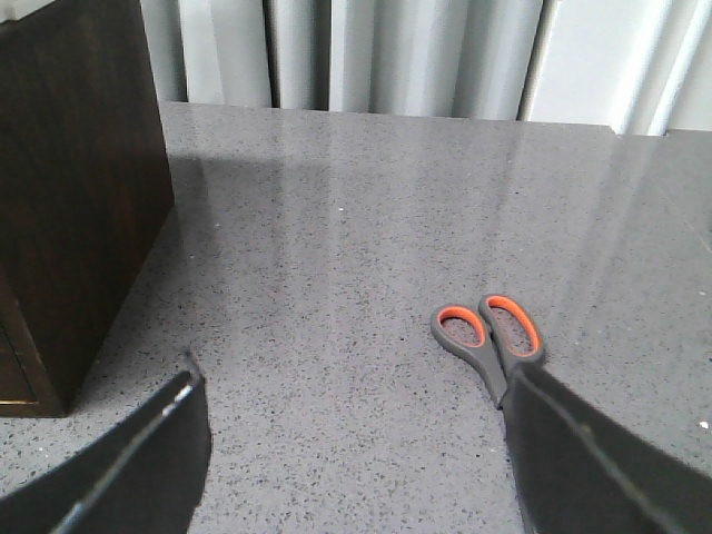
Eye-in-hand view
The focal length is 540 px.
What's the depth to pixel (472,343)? Approximately 40.1 cm
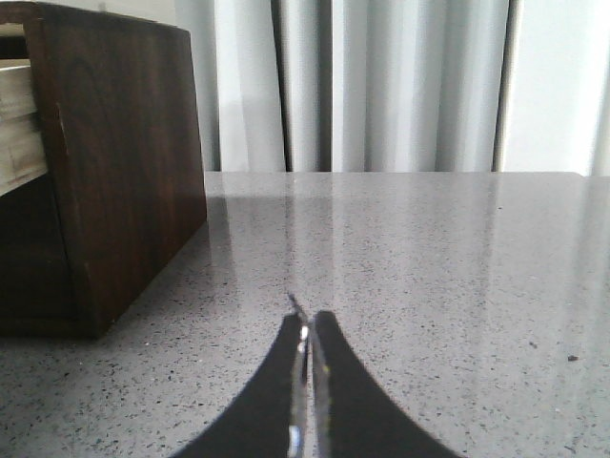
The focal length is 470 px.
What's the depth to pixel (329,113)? Approximately 75.2 cm
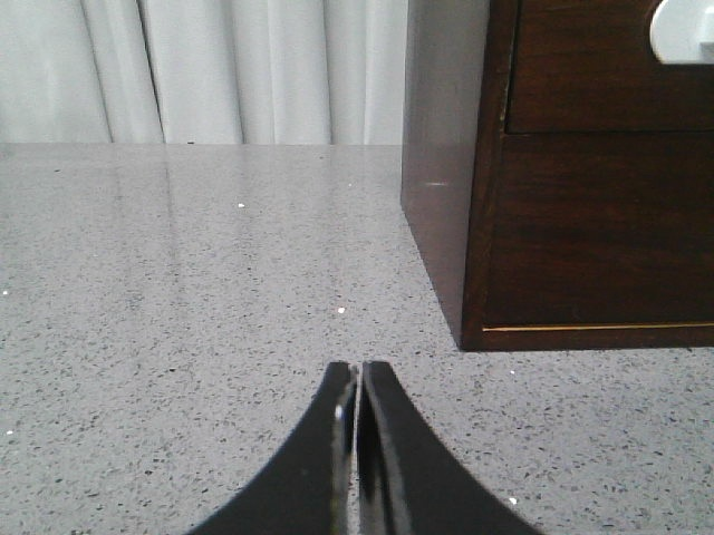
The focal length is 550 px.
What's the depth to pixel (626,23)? Approximately 23.6 cm
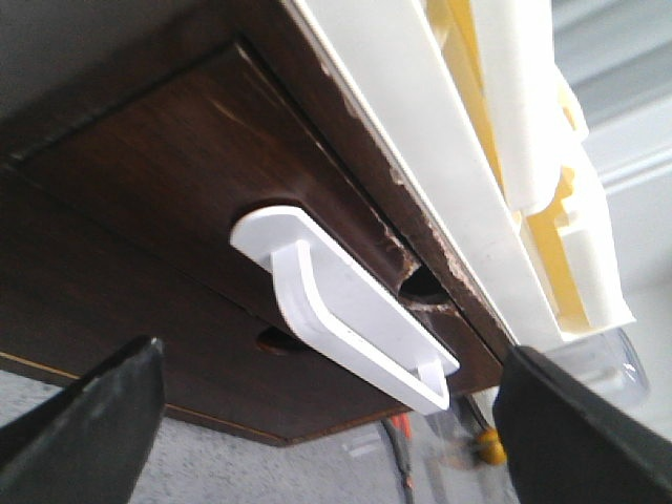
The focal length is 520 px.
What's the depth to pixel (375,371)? Approximately 22.5 cm
